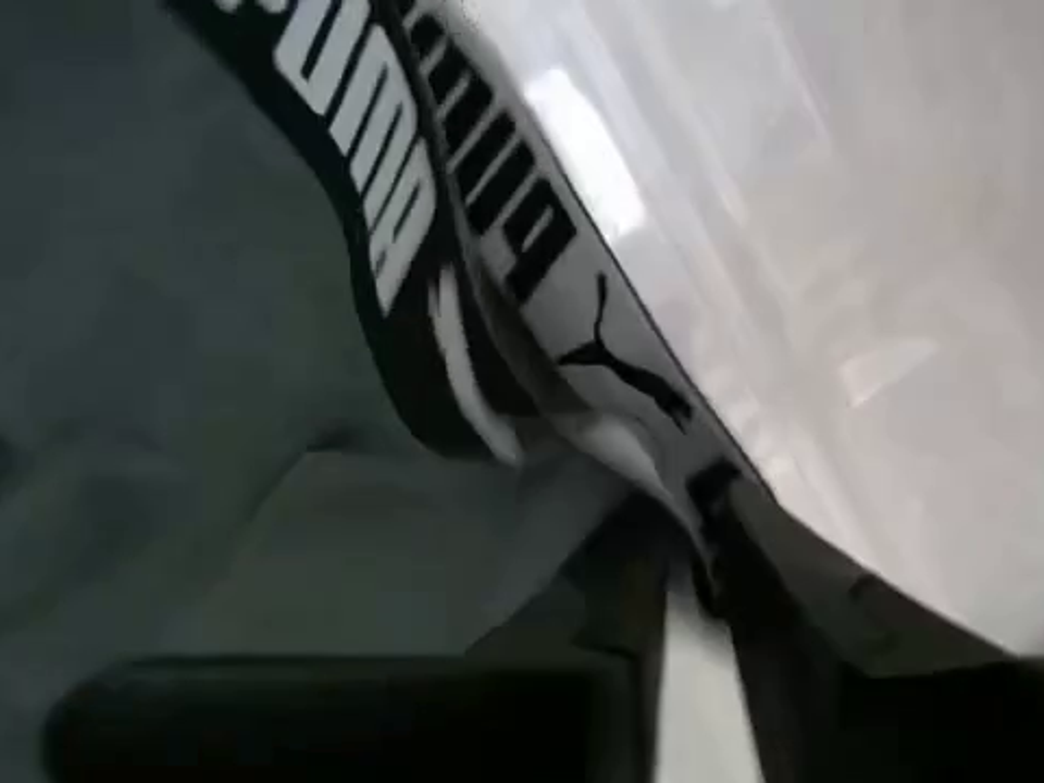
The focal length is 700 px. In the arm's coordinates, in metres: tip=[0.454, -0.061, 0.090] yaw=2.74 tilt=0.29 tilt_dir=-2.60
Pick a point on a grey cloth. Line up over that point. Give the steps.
Grey cloth: pixel (101, 286)
Where the gripper would land: (617, 430)
Offset right in the picture ≈ -0.119 m
Offset up in the picture ≈ 0.037 m
Picture right, in the arm's axes = (cos(yaw), sin(yaw)) = (cos(2.74), sin(2.74)) = (-0.920, 0.391)
Picture up, in the arm's axes = (-sin(yaw), cos(yaw)) = (-0.391, -0.920)
Move = offset right * picture right + offset up * picture up = -0.119 * (-0.920, 0.391) + 0.037 * (-0.391, -0.920) = (0.095, -0.081) m
Goal = tip + move = (0.454, -0.061) + (0.095, -0.081) = (0.549, -0.142) m
Length of the move = sqrt(0.095^2 + (-0.081)^2) = 0.125 m
Lined up to begin with (within 0.02 m)? 0.125 >= 0.02, so no
